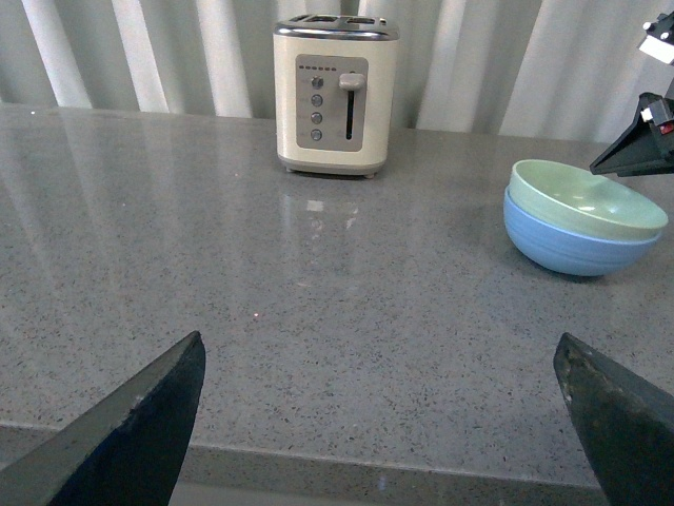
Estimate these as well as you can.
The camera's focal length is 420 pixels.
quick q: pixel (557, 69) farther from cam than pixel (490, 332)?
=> yes
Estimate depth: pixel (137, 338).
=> Looks like 30.6 cm.
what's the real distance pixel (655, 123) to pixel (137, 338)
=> Roughly 44.5 cm in a straight line.
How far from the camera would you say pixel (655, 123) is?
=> The depth is 34.4 cm.
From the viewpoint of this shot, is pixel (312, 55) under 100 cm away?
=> yes
